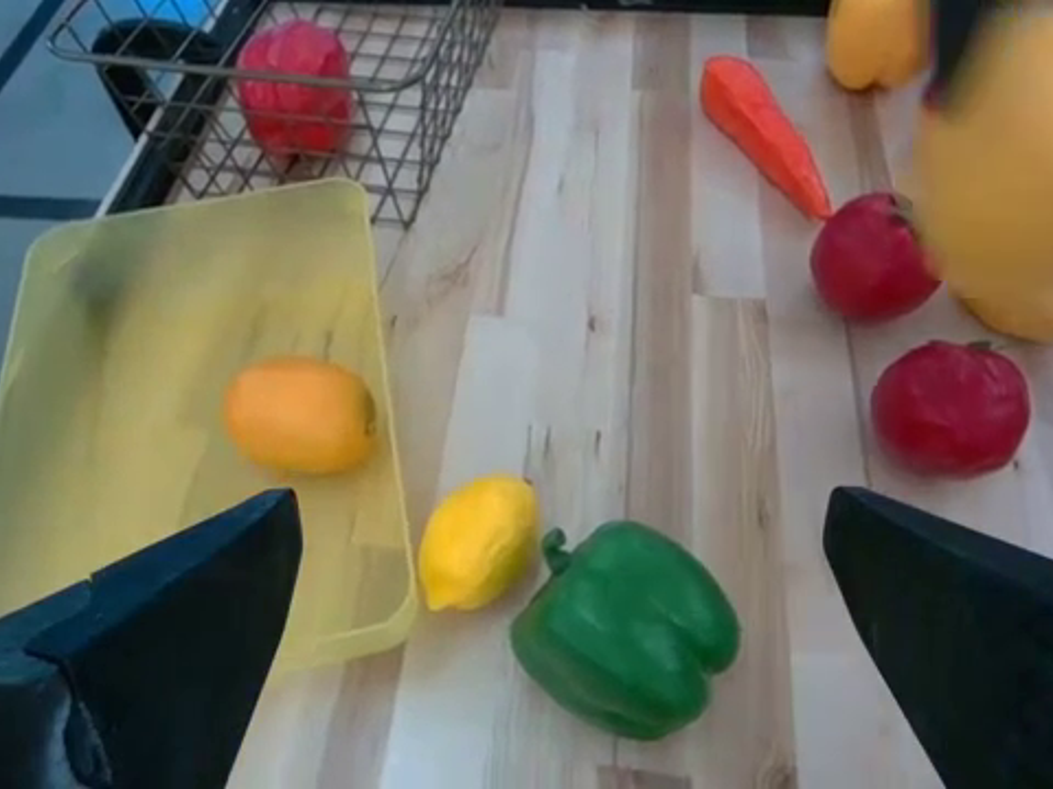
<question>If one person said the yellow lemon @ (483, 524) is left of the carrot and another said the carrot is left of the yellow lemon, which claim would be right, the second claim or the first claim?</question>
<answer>the first claim</answer>
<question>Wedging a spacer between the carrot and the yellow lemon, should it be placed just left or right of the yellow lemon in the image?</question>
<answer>right</answer>
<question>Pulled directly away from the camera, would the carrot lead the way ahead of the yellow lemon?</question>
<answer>yes</answer>
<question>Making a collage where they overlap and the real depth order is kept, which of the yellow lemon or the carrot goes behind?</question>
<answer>the carrot</answer>
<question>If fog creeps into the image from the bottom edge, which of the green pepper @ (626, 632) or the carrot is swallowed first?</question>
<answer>the green pepper</answer>
